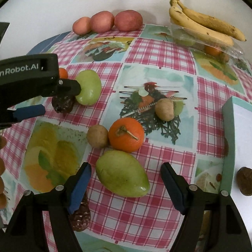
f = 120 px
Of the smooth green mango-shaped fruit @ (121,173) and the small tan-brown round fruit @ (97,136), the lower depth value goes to the smooth green mango-shaped fruit.
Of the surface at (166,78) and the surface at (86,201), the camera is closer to the surface at (86,201).
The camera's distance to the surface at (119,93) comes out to 16.1 cm.
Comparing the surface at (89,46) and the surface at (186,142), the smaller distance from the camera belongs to the surface at (186,142).
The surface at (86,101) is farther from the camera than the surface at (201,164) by 2.9 cm.
